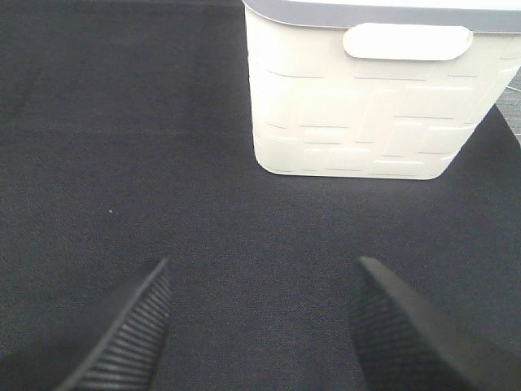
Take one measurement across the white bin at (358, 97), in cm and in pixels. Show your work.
Physical size ≈ 21.0 cm
Opposite edges: (250, 90), (504, 90)
Size in pixels = 504 − 250 = 254 px
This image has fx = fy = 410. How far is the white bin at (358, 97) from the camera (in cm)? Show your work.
Depth = focal length × physical size / size in pixels = 410 × 21.0 / 254 = 33.9 cm
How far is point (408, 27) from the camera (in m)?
0.29
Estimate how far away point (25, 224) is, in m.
0.40
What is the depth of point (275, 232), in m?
0.40
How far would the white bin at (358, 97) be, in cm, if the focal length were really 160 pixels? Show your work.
Depth = focal length × physical size / size in pixels = 160 × 21.0 / 254 = 13.2 cm
